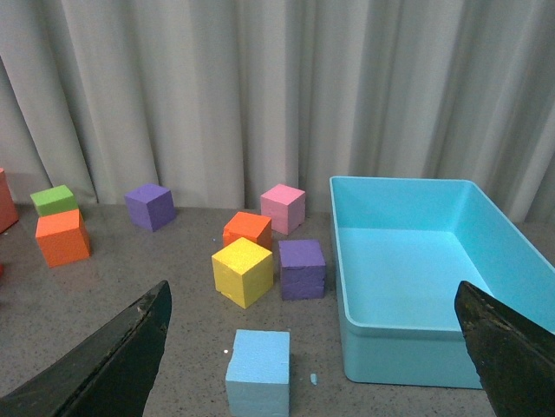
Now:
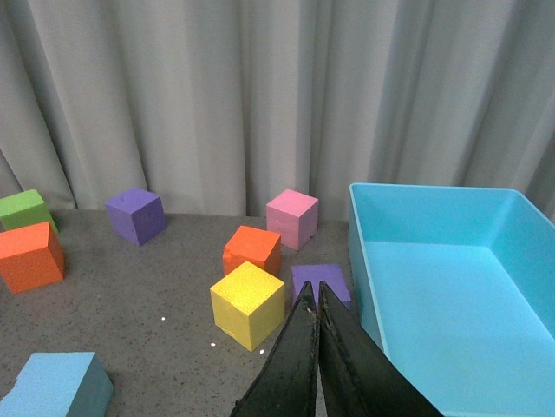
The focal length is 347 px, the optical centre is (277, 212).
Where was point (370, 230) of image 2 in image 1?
[347, 217]
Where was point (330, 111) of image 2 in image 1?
[315, 117]
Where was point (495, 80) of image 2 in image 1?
[453, 90]
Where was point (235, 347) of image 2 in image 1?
[232, 305]
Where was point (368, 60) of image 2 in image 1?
[344, 74]
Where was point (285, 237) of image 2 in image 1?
[277, 223]
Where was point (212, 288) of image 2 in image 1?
[213, 256]
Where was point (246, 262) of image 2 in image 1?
[242, 238]
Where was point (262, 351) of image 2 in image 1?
[254, 308]
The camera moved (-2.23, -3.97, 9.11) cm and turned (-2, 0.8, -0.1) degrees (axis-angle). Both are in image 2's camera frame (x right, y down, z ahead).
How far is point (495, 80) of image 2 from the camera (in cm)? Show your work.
Same point in image 1: (453, 90)
Lens distortion: small
With the camera's turn undone = (453, 90) rotated by (2, -0.8, 0.1) degrees = (449, 77)
Parallax in x = 449 − 495 = -46 px
Pixels from centre = 449 − 277 = 172 px
Depth = (focal length × move right − pixels from centre × move ahead) / parallax = (347 × (-2.23) − 172 × 9.11) / (-46) = (-773.81 − 1566.92) / (-46) = -2340.73 / (-46) = 50.9 cm
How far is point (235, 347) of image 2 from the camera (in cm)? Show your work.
Same point in image 1: (232, 305)
Lens distortion: small
With the camera's turn undone = (232, 305) rotated by (2, -0.8, 0.1) degrees = (227, 292)
Parallax in y = 292 − 347 = -55 px
Pixels from centre = 292 − 212 = 80 px
Depth = (focal length × move down − pixels from centre × move ahead) / parallax = (347 × (-3.97) − 80 × 9.11) / (-55) = (-1377.59 − 728.8) / (-55) = -2106.39 / (-55) = 38.3 cm
